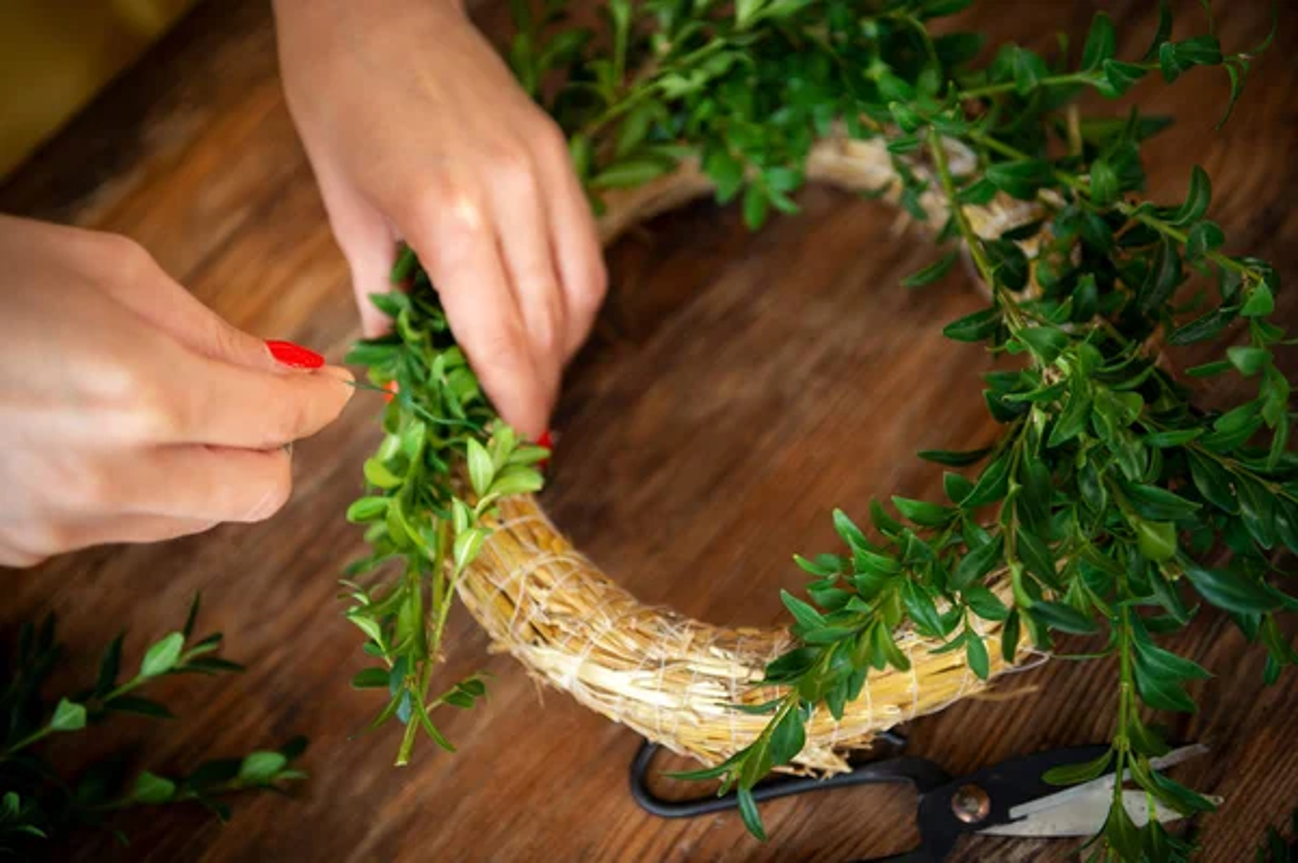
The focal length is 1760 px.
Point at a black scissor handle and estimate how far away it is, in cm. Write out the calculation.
Position in the image: (786, 784)
Endpoints: (632, 794), (944, 771)
Span in pixels = √((944 − 632)² + (794 − 771)²) = 313 px
Physical span ≈ 10.2 cm
Distance = focal length × physical span ÷ span in pixels = 1760 × 10.2 ÷ 313 = 57.4 cm
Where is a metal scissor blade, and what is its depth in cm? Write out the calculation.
Position in the image: (1082, 816)
Endpoints: (978, 831), (1219, 799)
Span in pixels = √((1219 − 978)² + (831 − 799)²) = 243 px
Physical span ≈ 7.7 cm
Distance = focal length × physical span ÷ span in pixels = 1760 × 7.7 ÷ 243 = 55.8 cm
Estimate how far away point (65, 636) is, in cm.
62.9
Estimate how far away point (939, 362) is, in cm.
64.1
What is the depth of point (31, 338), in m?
0.424
